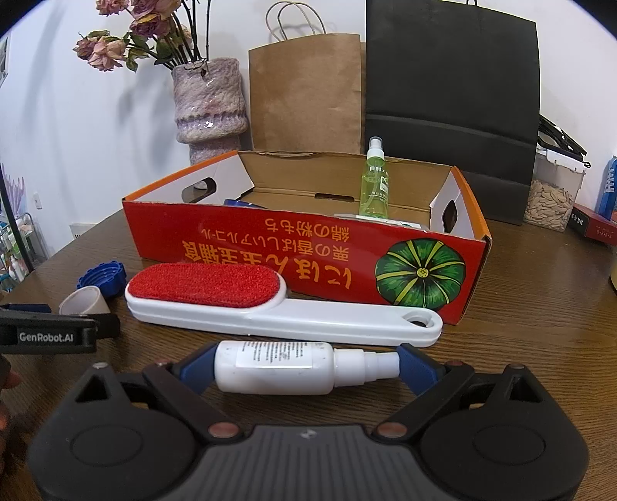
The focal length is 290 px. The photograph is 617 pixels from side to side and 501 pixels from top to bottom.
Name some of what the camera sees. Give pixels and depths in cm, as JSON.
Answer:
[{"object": "red cardboard box", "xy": [270, 247], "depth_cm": 20.7}, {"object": "green spray bottle", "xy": [373, 181], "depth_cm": 30.8}, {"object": "lint brush", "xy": [270, 305], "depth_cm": 18.1}, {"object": "white spray bottle", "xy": [285, 368], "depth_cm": 12.2}]

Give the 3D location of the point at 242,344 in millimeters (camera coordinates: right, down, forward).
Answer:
(-32, 31, 131)

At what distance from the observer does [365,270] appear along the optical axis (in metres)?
0.190

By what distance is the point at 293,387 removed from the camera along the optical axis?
0.122 meters

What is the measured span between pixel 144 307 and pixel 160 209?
0.308ft

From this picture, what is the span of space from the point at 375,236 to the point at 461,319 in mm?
97

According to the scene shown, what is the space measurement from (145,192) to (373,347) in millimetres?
280

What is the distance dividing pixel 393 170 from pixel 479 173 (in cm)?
12.8

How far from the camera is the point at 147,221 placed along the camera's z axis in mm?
242

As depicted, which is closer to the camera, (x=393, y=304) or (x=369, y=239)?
(x=369, y=239)

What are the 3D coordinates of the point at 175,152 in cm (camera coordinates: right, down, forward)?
(-32.5, -30.5, 58.9)

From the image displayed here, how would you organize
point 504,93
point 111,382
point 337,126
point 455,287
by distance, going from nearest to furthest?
1. point 111,382
2. point 455,287
3. point 504,93
4. point 337,126

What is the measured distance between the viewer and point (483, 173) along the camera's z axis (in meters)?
0.329

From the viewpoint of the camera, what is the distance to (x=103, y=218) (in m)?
0.812

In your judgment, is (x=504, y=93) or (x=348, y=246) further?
(x=504, y=93)

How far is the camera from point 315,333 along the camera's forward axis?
173 mm

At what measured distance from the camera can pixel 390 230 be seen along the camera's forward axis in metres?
0.166

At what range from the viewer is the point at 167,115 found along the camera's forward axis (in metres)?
0.537
